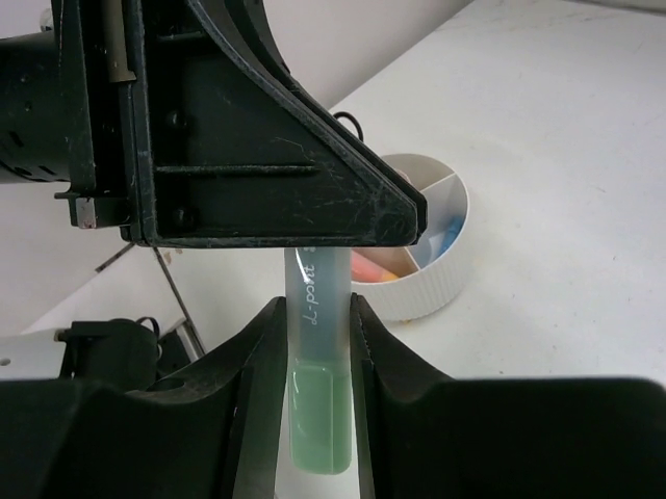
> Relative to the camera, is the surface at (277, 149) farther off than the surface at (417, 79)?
Nope.
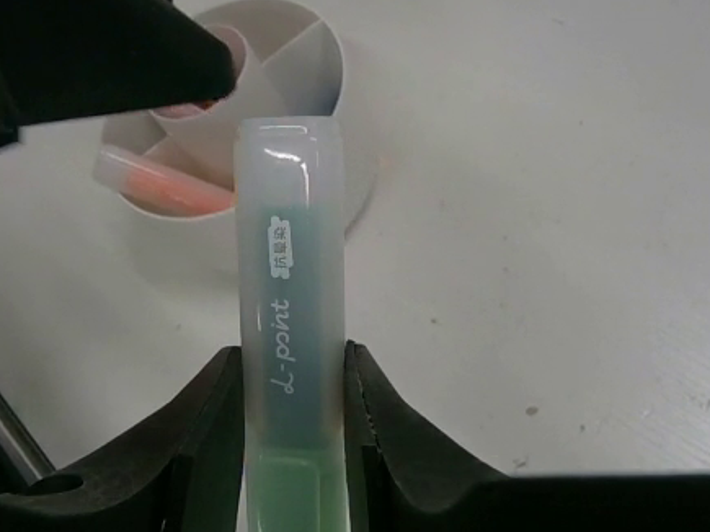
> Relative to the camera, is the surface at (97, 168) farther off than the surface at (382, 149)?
Nope.
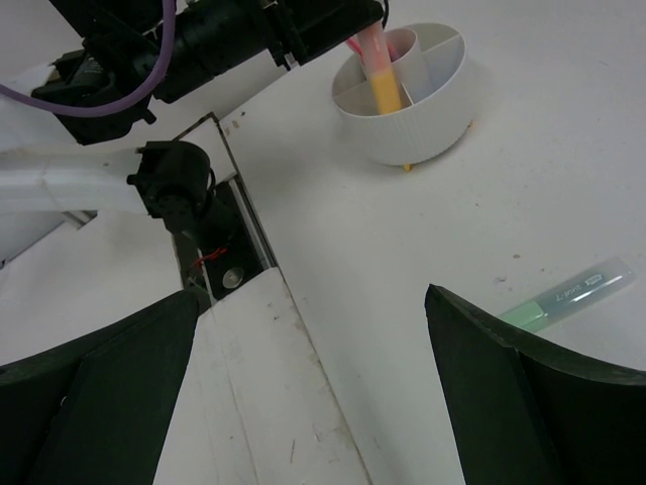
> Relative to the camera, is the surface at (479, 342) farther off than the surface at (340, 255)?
Nope.
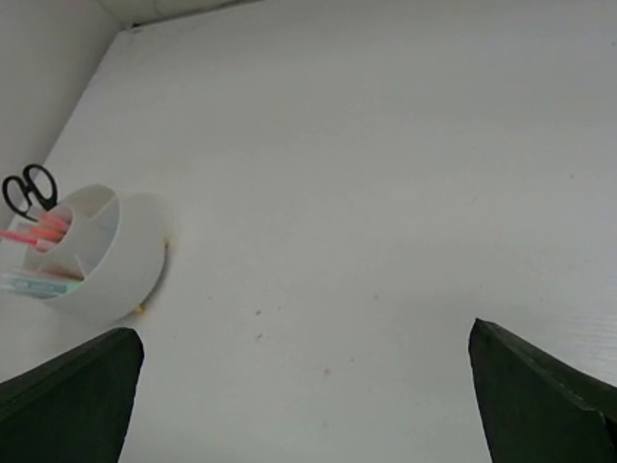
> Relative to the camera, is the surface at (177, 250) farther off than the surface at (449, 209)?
Yep.
